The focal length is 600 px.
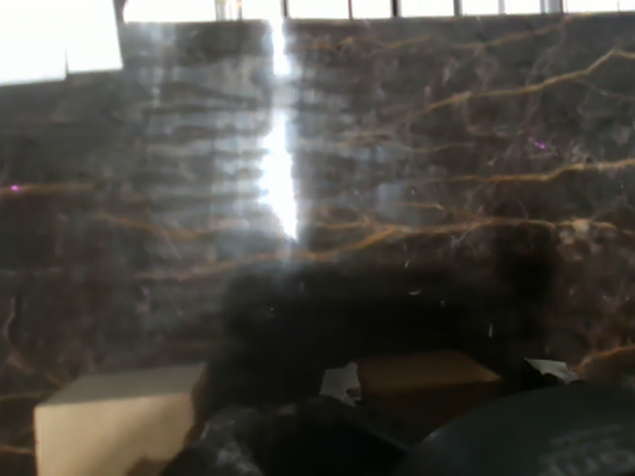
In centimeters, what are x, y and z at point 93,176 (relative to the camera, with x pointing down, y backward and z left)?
(-2.4, -23.6, 8.7)

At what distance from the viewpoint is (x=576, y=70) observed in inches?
9.92

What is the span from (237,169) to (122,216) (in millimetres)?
48

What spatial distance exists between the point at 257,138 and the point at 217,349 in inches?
3.39

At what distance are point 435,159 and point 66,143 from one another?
5.75 inches

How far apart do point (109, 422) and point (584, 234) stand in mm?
198

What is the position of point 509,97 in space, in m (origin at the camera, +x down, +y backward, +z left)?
(-0.059, -0.250, -0.081)

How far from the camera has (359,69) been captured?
24.5cm

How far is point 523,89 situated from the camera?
0.820ft

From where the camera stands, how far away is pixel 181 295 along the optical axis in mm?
239

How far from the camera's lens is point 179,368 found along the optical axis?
0.778ft

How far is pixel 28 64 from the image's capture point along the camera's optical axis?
234 mm

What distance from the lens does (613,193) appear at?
253mm

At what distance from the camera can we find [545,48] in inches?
9.88

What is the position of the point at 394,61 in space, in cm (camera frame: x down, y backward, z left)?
(-7.2, -24.6, -3.2)

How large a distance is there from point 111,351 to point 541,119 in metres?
0.20

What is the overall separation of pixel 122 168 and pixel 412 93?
12.0 centimetres

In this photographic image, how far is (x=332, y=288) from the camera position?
0.798 ft
